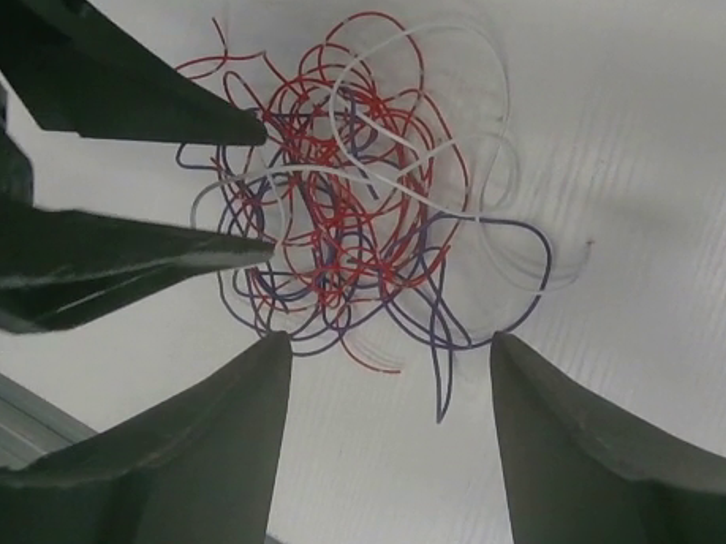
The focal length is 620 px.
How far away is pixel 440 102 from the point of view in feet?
0.929

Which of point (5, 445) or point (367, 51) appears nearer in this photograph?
point (367, 51)

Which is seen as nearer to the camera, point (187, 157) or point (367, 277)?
point (367, 277)

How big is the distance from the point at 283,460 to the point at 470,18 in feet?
0.814

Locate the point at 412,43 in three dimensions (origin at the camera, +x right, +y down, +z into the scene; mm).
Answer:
(23, -106, 286)

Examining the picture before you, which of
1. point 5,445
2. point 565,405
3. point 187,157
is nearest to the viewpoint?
point 565,405

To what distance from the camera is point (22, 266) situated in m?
0.153

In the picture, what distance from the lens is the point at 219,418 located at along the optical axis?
0.095 m

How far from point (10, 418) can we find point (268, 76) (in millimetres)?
323

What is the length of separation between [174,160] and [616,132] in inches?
9.30

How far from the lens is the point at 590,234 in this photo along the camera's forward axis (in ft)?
0.849

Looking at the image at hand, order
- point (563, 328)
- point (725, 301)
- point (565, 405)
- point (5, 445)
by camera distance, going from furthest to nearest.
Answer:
point (5, 445) > point (563, 328) > point (725, 301) > point (565, 405)

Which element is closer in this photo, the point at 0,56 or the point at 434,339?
the point at 0,56

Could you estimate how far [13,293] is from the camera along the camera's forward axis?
6.82 inches

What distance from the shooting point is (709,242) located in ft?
0.783

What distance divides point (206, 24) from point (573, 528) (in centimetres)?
32.6

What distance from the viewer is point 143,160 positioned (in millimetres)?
368

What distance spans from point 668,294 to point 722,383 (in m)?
0.041

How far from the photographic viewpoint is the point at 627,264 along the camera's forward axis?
253 mm

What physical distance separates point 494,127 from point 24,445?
0.398 meters

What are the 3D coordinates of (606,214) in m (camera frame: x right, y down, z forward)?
(0.103, -0.024, 0.255)

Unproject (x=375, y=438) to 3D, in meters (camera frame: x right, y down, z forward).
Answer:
(0.007, 0.086, 0.317)

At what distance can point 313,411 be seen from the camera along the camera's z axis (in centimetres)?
33.3
